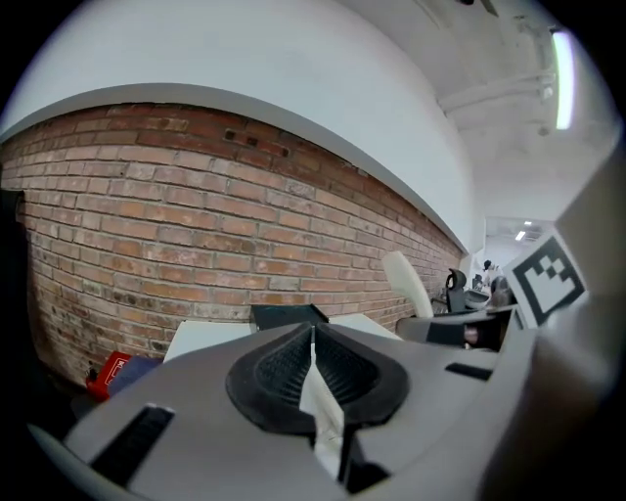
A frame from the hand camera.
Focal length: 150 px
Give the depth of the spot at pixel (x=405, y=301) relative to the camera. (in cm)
About 99.8 cm
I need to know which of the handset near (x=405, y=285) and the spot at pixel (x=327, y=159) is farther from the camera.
The spot at pixel (x=327, y=159)
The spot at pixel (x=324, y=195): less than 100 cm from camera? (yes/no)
Yes
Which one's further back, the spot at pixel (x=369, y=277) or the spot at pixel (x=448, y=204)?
The spot at pixel (x=448, y=204)
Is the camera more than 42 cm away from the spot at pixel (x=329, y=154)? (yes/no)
Yes
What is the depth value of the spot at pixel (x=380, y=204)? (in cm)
About 71.8 cm
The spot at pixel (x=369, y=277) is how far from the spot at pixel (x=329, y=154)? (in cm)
About 62.2 cm
